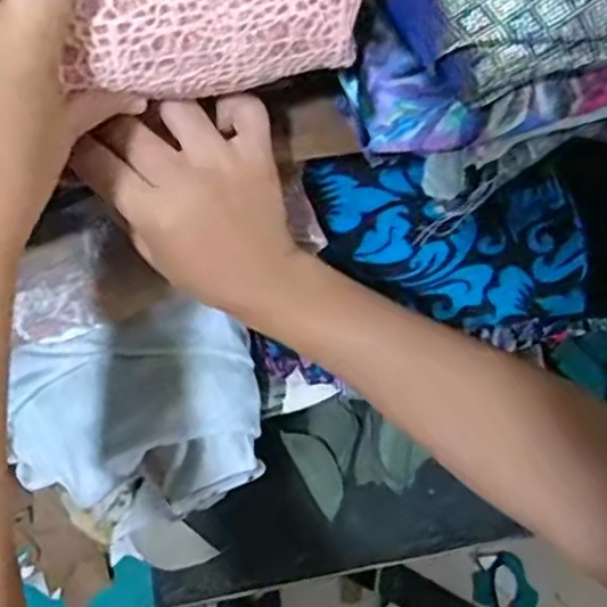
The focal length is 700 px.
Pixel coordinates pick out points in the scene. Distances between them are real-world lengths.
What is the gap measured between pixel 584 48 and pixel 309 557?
60.2cm

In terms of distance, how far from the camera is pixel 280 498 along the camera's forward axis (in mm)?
748

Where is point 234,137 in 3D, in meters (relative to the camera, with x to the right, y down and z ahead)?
(-0.032, -0.077, 0.335)

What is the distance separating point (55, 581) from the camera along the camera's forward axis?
0.72m

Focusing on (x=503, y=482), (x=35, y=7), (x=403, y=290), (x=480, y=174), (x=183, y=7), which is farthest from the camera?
(x=403, y=290)

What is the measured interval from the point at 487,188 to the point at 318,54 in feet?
0.41

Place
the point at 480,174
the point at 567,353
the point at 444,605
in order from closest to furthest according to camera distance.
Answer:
the point at 480,174 < the point at 567,353 < the point at 444,605

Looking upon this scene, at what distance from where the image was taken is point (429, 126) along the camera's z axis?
325 mm

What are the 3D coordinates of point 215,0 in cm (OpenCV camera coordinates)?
(-3.1, -10.6, 25.6)

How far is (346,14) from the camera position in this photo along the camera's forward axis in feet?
0.91

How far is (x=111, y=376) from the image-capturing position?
1.522 ft

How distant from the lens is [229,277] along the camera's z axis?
0.34m

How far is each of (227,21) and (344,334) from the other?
0.478 feet

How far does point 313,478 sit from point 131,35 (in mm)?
574

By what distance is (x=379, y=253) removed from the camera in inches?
18.67

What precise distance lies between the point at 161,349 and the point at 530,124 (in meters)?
0.27

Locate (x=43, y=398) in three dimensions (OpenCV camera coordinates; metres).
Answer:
(-0.181, 0.067, 0.491)

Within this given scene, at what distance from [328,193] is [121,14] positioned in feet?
0.88

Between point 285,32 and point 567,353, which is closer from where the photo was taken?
point 285,32

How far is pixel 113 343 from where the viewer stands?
46.6 centimetres

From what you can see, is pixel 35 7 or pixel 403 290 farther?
pixel 403 290

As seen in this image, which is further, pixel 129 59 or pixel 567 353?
pixel 567 353

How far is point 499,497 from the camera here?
0.32m
